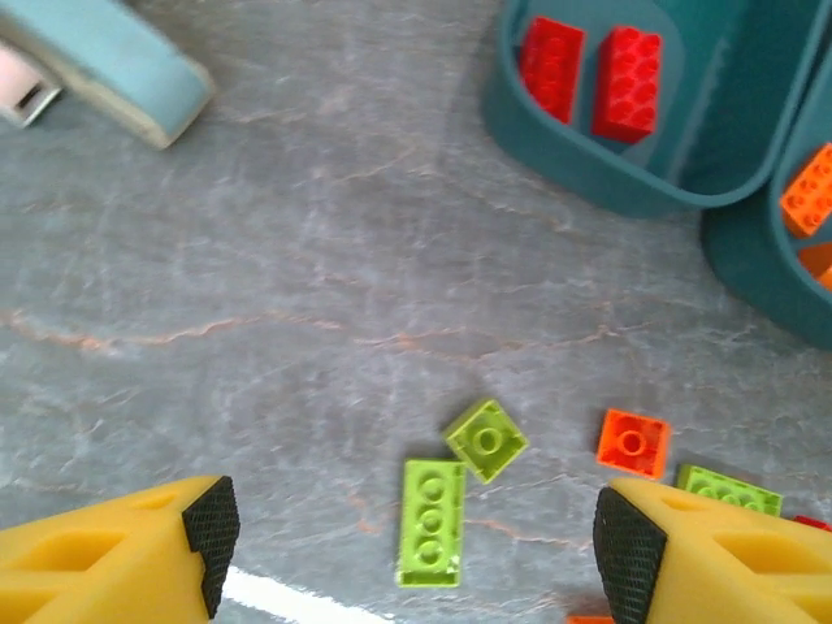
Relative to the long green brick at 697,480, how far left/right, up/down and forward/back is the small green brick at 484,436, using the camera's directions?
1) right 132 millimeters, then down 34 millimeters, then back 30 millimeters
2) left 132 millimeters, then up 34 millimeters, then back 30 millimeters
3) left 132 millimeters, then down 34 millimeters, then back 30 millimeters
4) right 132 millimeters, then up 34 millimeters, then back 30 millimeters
2
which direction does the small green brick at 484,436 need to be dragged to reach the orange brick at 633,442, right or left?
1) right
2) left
1
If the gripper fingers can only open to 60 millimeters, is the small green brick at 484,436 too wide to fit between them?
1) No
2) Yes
1
